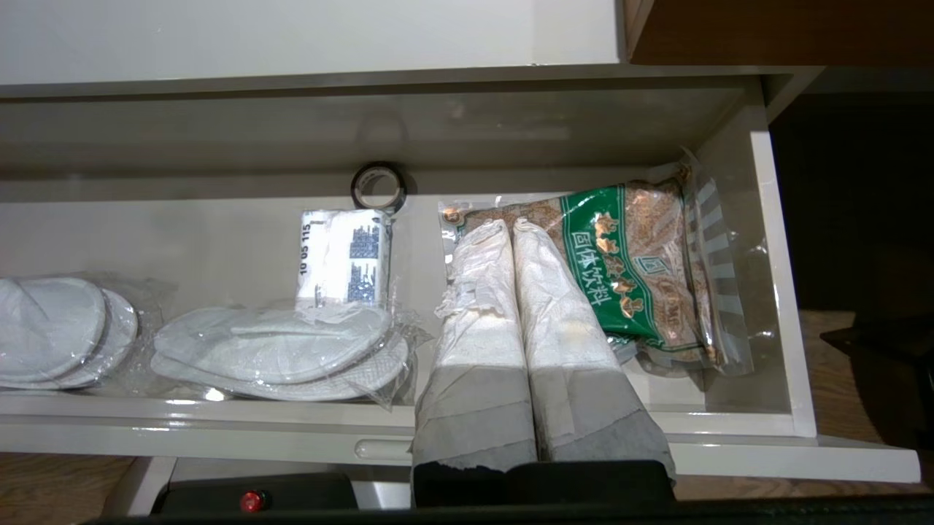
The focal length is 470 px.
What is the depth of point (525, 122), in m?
0.425
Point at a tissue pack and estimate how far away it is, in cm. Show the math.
Position in the image: (344, 254)
Edges: (300, 255), (390, 260)
Size in pixels = √((390 - 300)² + (260 - 255)²) = 90 px
Actual size ≈ 9.3 cm
Distance from the camera = focal length × actual size / size in pixels = 470 × 9.3 / 90 = 48.6 cm
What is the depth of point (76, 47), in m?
0.371
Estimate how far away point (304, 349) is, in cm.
38.5
